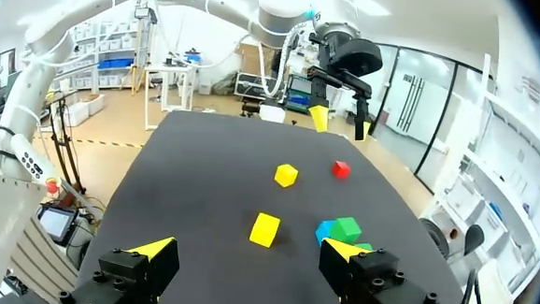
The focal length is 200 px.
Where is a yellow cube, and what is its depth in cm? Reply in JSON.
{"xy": [264, 229], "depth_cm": 24.6}
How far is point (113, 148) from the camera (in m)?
1.637
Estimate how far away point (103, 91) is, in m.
3.189
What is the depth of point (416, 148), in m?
2.871
